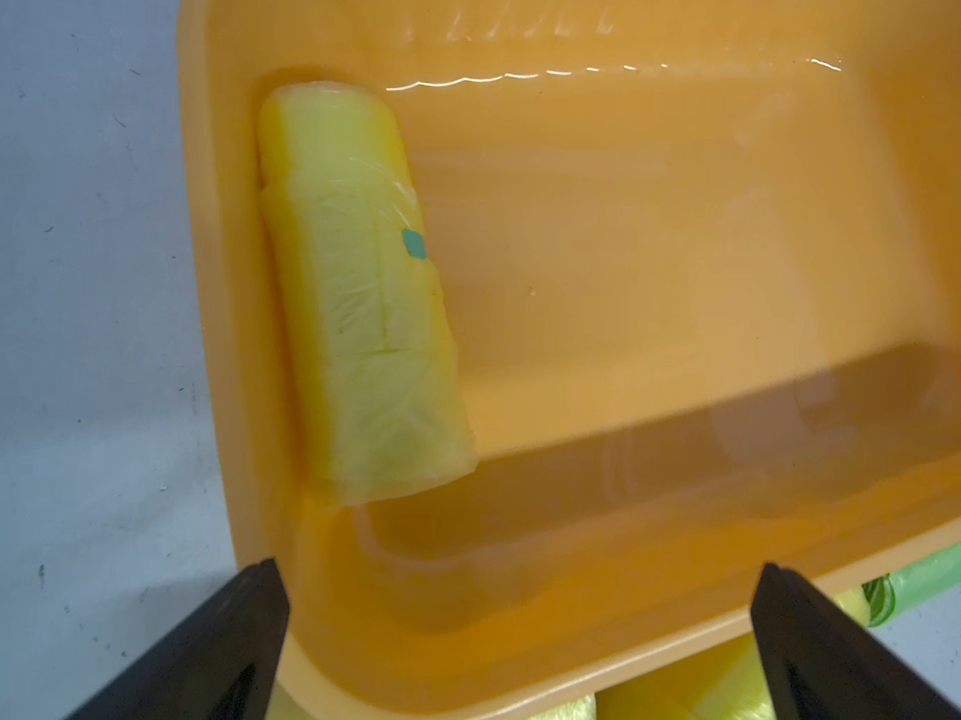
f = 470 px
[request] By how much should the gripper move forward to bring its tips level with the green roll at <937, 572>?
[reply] 6.6 cm
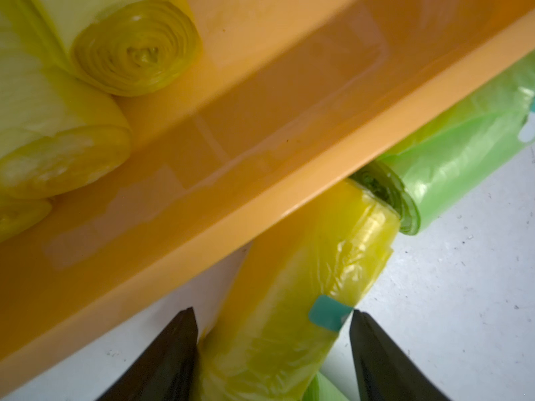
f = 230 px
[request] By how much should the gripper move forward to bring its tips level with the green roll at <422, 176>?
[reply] 0.9 cm
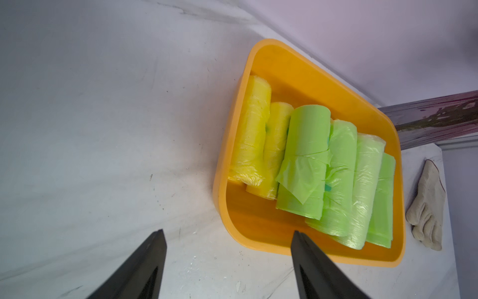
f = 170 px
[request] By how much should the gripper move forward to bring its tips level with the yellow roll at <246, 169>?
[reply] 10.0 cm
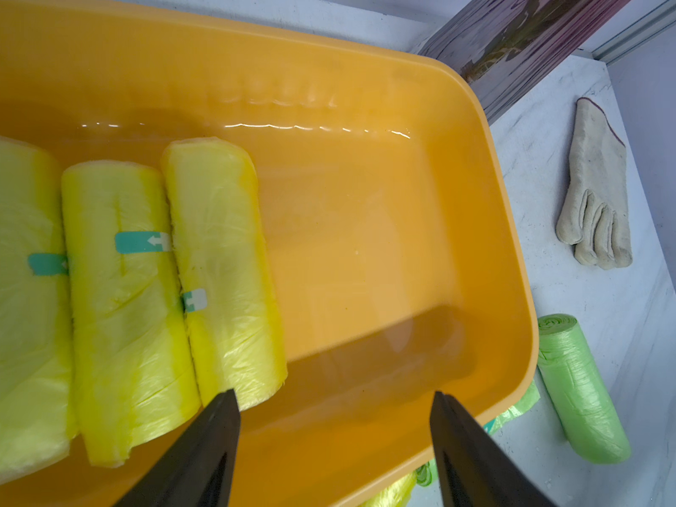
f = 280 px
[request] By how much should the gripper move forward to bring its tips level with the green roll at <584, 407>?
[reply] 12.2 cm
